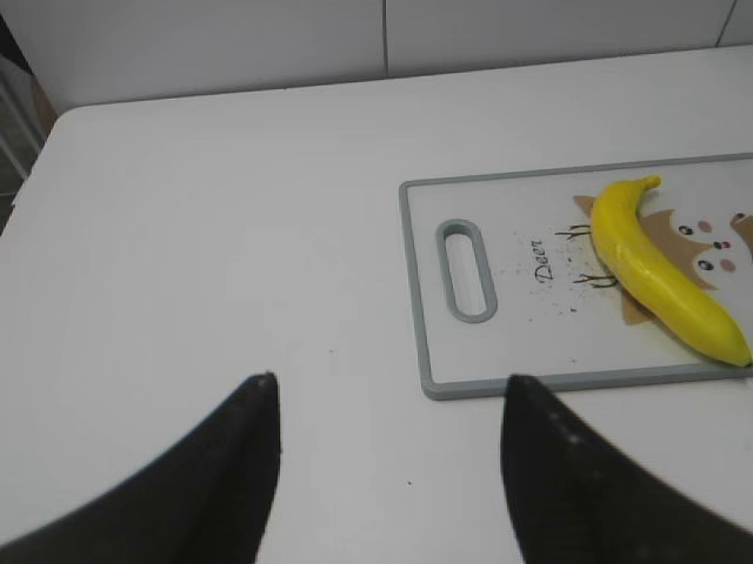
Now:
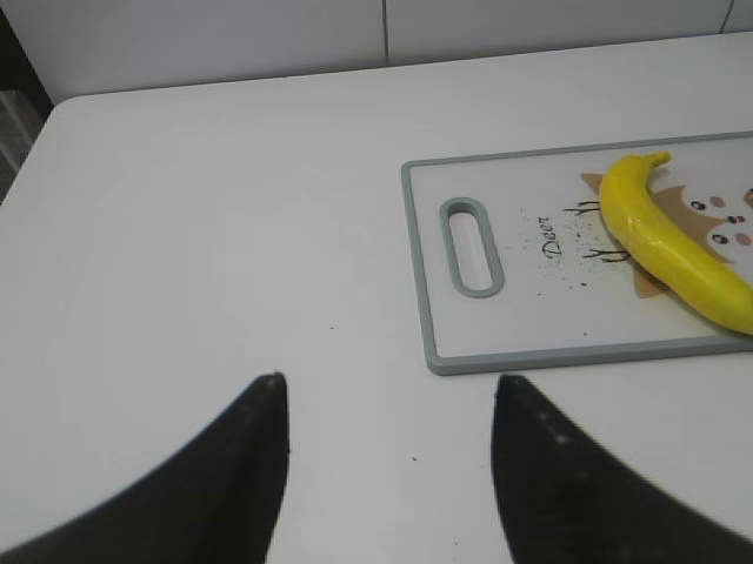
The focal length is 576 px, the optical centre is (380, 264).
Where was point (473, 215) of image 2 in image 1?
[469, 237]
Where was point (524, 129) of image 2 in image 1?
[520, 147]
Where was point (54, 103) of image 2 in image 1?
[58, 113]
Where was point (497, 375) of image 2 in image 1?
[488, 400]
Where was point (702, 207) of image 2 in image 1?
[690, 232]
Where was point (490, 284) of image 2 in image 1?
[483, 309]
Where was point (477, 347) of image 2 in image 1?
[469, 372]
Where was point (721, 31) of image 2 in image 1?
[717, 44]
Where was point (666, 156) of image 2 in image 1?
[657, 180]
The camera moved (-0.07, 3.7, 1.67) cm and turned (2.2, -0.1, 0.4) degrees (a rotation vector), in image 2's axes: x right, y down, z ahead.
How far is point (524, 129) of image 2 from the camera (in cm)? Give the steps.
Match in image 1: (520, 147)
Lens distortion: small
Corrected for the turn = (520, 147) rotated by (-2.2, 0.1, -0.4) degrees = (519, 169)
Disparity in y = 169 − 129 = 40 px
Pixels from centre = 169 − 264 = -95 px
Depth = (focal length × move down − pixels from centre × move ahead) / disparity = (576 × 3.7 − (-95) × 1.67) / 40 = (2131.2 − (-158.65)) / 40 = 2289.85 / 40 = 57.2 cm
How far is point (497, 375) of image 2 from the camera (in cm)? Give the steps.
Match in image 1: (488, 400)
Lens distortion: small
Corrected for the turn = (488, 400) rotated by (-2.2, 0.1, -0.4) degrees = (491, 423)
Disparity in y = 423 − 375 = 48 px
Pixels from centre = 423 − 264 = 159 px
Depth = (focal length × move down − pixels from centre × move ahead) / disparity = (576 × 3.7 − 159 × 1.67) / 48 = (2131.2 − 265.53) / 48 = 1865.67 / 48 = 38.9 cm
